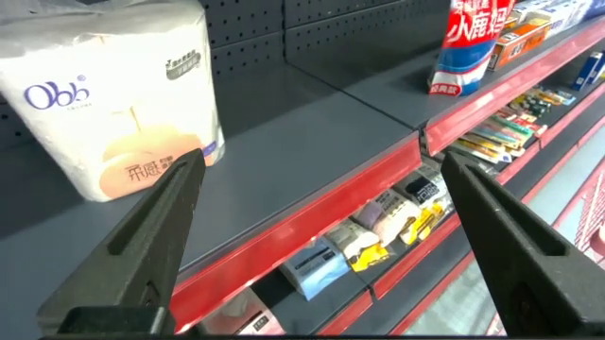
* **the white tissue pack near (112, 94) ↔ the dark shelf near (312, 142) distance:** 22cm
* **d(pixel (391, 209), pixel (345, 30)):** 42cm
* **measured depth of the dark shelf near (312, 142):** 40cm
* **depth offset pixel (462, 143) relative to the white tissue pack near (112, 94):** 75cm
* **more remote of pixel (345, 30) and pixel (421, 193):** pixel (421, 193)
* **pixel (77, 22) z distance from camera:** 25cm
